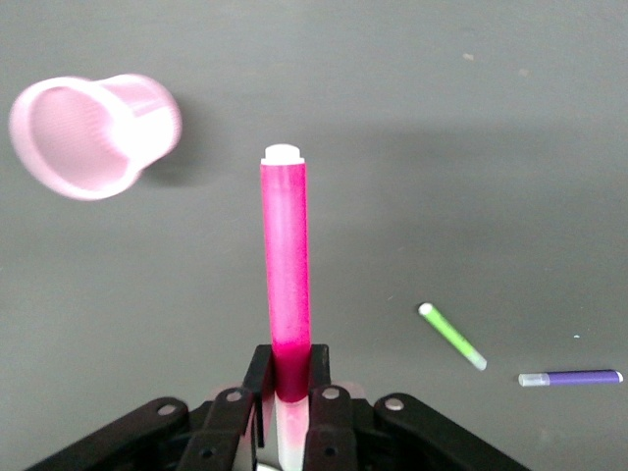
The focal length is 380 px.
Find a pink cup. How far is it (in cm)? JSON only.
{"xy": [85, 136], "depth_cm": 34.9}
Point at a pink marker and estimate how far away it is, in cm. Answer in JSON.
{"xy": [285, 195], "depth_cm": 12.3}
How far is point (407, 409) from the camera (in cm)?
10.8
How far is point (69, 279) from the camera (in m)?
0.456
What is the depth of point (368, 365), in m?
0.514
